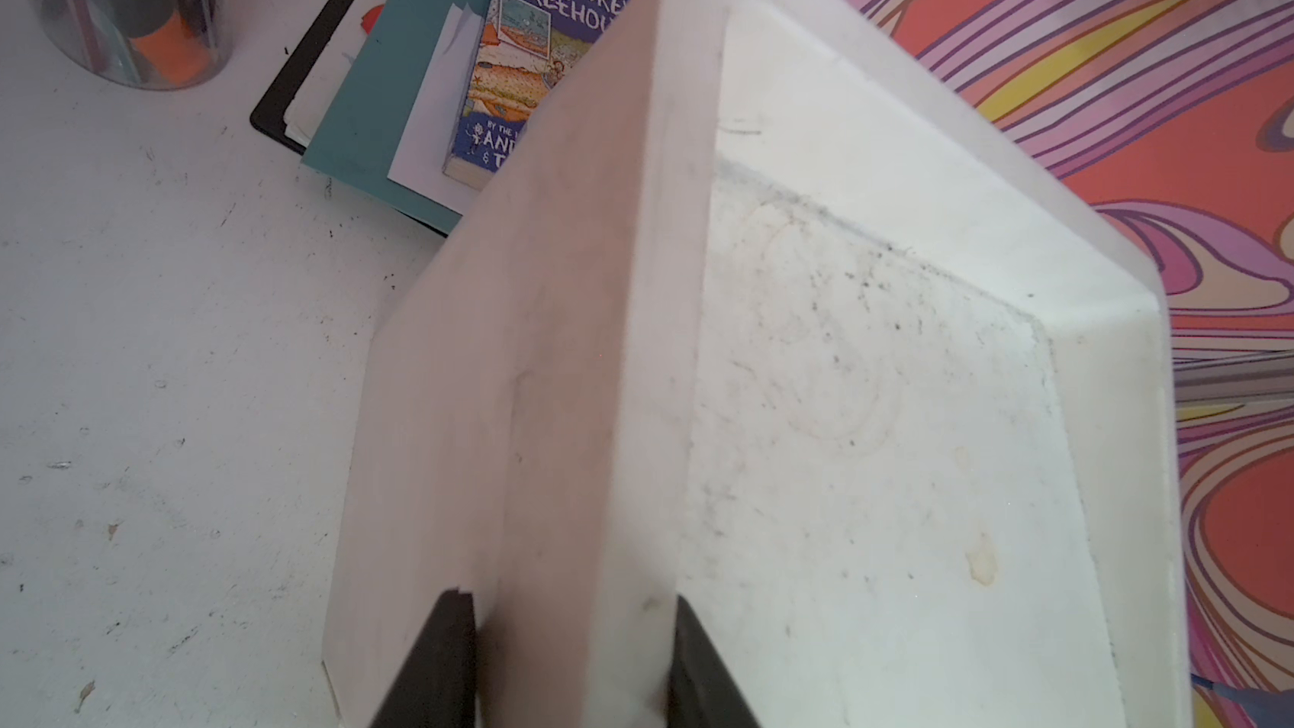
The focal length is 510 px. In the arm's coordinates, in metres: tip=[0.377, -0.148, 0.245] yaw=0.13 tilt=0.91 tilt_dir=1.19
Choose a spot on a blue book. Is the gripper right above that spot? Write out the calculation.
Blue book: at (549, 10)
Going straight down, the gripper lands at: (358, 541)
Error right in the image ≈ 0.082 m
Error up in the image ≈ 0.338 m
Image right, in the arm's axes = (cos(yaw), sin(yaw)) = (cos(0.13), sin(0.13)) = (0.992, 0.130)
Image up, in the arm's axes = (-sin(yaw), cos(yaw)) = (-0.130, 0.992)
Move = error right · image right + error up · image up = 0.082 · (0.992, 0.130) + 0.338 · (-0.130, 0.992) = (0.037, 0.346) m
Target = tip + move = (0.377, -0.148) + (0.037, 0.346) = (0.414, 0.198) m
Length of the move = √(0.037² + 0.346²) = 0.348 m
Lined up (within 0.02 m)? 0.348 ≥ 0.02, so no
